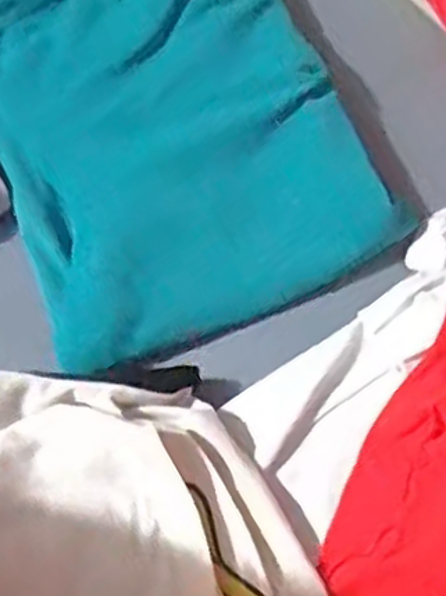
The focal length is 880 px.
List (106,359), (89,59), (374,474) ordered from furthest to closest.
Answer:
(89,59) > (106,359) > (374,474)

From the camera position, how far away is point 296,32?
1.868 ft

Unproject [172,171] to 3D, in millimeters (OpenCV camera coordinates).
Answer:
(-31, -77, 540)

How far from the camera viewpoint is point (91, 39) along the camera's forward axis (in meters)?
0.57

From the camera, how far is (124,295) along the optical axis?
1.678 ft

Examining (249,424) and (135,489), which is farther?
(249,424)

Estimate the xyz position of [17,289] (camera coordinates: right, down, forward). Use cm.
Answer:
(-12.7, -0.5, 53.8)

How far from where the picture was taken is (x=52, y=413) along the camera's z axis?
43.9 cm

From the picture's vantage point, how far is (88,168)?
0.54 metres

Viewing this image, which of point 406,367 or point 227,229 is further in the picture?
point 227,229

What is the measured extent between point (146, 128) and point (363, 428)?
22.5 cm

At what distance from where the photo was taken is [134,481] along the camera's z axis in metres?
0.43

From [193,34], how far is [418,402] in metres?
0.27

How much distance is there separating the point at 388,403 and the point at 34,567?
0.669 ft

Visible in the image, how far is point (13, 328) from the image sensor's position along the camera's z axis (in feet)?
1.76

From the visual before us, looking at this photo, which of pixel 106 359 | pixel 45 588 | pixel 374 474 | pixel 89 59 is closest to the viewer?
pixel 45 588

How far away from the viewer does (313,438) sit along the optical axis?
18.77 inches

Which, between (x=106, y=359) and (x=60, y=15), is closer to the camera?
(x=106, y=359)

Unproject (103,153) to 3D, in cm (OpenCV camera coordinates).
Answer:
(-7.4, -8.9, 54.1)

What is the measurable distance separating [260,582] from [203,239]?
20.8 centimetres

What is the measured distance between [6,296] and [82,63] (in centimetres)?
15.9

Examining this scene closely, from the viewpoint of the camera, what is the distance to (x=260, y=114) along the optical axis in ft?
1.80

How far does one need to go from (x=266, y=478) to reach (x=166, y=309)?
0.381 ft
